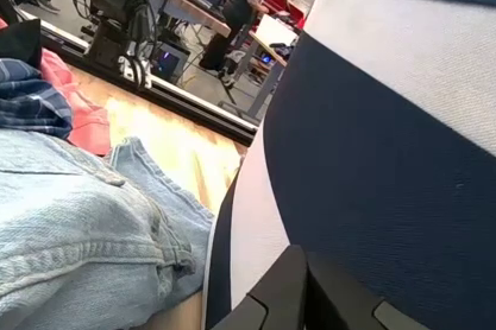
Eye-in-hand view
If I wanted my jaws lined up with the denim at 12,233, how far would I slide sideways? In mm, please.
left by 103 mm
Is the denim at 12,233 still farther away than 10 mm along the line the tool tip is pointing? Reply YES or NO.
YES
